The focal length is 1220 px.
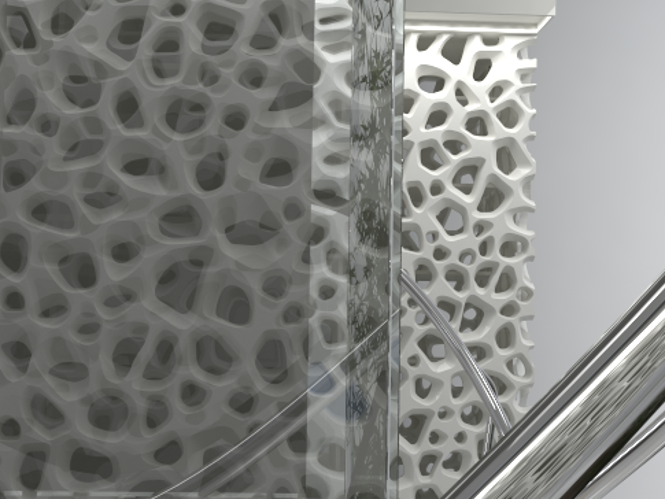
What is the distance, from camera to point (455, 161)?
646 centimetres

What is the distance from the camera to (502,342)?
6.73 metres

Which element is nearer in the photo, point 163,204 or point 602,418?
point 602,418

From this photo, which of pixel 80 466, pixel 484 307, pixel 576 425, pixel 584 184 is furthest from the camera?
pixel 584 184

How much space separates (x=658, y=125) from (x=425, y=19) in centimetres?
308

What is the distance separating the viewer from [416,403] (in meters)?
6.36

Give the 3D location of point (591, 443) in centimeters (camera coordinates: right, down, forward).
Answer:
(16, 12, 77)

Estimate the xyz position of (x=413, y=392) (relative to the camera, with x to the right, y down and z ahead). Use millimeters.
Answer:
(425, 754, 6391)

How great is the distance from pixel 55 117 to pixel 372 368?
562 mm

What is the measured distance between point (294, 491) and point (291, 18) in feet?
2.17

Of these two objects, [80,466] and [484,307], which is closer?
[80,466]

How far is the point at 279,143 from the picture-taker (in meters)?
1.71

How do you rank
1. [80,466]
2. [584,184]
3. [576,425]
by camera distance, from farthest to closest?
[584,184] → [80,466] → [576,425]

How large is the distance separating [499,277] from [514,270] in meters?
0.36

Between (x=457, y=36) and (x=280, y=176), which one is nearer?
(x=280, y=176)

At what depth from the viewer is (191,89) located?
1.71 m

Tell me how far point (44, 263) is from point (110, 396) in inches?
8.1

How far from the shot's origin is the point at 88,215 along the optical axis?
1.68 metres

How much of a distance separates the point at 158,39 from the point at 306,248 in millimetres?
360

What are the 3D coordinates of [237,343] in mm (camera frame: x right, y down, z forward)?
(-131, 130, 1685)

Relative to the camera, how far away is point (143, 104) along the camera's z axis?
1.70 meters

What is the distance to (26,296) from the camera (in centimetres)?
167

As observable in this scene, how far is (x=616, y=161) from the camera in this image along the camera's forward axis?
8.83 m
